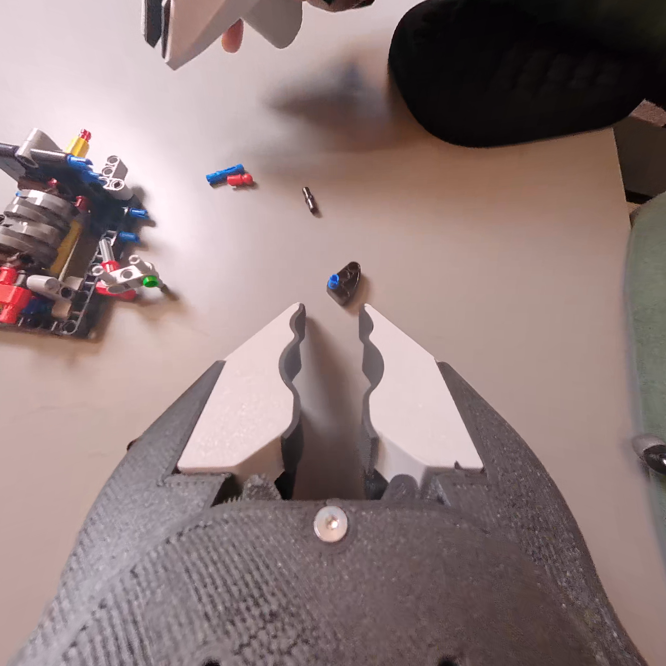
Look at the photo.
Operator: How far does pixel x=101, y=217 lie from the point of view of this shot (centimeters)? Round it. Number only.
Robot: 16
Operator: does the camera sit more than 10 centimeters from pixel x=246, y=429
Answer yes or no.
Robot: No
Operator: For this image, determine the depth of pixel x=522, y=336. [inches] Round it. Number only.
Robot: 6
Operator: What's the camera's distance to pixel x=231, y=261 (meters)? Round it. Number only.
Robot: 0.16
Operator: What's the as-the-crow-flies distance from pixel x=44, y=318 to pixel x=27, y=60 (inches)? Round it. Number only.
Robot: 8
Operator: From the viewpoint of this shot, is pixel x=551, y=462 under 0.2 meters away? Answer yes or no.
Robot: Yes
